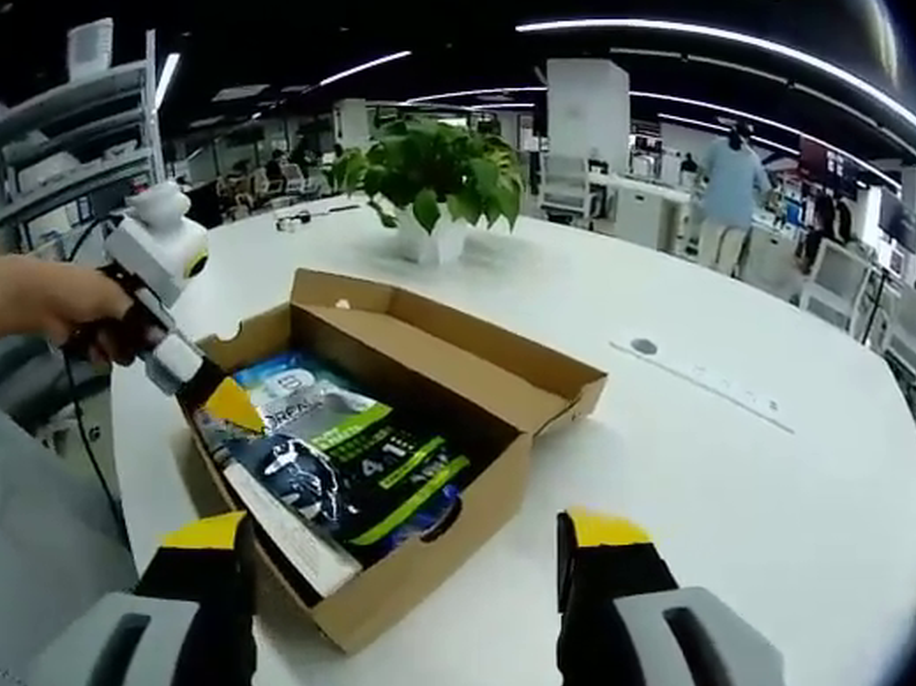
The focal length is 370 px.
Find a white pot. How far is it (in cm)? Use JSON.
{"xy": [435, 247], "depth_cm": 71.3}
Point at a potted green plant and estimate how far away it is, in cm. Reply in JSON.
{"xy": [435, 177], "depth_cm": 60.1}
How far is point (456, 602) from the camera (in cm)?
19.8
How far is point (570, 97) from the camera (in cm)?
405.2
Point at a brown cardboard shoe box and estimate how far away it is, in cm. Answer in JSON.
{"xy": [405, 362], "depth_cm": 27.7}
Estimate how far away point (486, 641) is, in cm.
17.2
